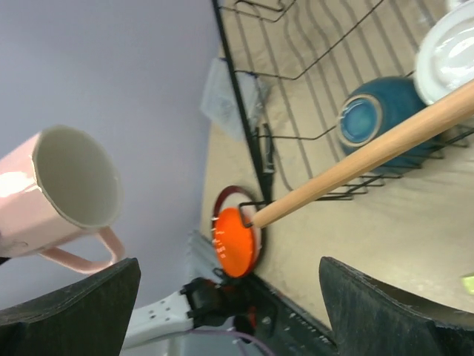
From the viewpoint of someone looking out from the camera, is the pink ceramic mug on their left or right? left
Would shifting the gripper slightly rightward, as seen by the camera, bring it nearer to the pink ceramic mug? no
